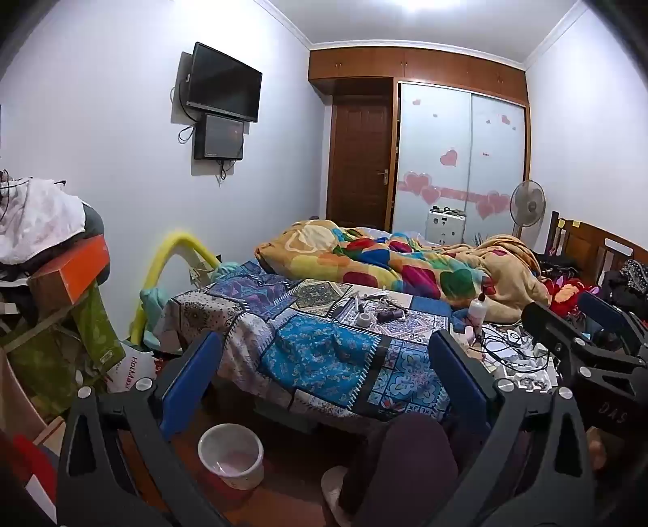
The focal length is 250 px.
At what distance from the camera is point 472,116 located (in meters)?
1.952

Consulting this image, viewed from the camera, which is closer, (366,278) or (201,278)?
(366,278)

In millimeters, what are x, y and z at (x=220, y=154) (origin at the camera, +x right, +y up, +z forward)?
(-665, 682, 1380)

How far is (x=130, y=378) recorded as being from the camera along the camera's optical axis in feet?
2.311

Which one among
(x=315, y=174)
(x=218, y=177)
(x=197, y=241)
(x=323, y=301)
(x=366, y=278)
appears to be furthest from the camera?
(x=315, y=174)

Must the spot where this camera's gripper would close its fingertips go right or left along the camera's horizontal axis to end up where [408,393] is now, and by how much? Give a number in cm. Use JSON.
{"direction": "right", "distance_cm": 19.7}

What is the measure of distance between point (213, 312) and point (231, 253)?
1.286 meters

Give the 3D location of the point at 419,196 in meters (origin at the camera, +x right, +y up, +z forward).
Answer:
(0.987, 0.688, 2.405)

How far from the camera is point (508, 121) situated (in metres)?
1.807

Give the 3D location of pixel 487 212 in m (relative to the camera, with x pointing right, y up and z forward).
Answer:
(1.725, 0.528, 2.202)

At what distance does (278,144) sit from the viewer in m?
2.148

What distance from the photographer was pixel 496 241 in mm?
1072

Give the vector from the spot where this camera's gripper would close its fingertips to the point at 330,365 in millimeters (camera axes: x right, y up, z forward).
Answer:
(14, -222, 453)

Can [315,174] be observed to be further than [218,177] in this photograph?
Yes

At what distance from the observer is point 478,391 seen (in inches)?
2.72

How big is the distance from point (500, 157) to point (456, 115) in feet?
2.120

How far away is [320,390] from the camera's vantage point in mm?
543

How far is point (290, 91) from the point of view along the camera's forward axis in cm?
210.6

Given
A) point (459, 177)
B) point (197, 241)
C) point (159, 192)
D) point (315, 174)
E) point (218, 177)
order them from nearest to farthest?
point (159, 192)
point (197, 241)
point (218, 177)
point (459, 177)
point (315, 174)

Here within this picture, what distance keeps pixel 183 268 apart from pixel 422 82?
2800mm

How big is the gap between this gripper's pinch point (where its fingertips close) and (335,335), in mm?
516

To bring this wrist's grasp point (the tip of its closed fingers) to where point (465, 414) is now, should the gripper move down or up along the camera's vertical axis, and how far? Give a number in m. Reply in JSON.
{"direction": "down", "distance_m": 0.026}

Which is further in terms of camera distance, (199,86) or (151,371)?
(199,86)

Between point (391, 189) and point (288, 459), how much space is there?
248.3cm

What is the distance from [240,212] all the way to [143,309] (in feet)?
3.623

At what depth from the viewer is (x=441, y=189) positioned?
7.577 ft

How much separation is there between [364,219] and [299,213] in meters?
0.906
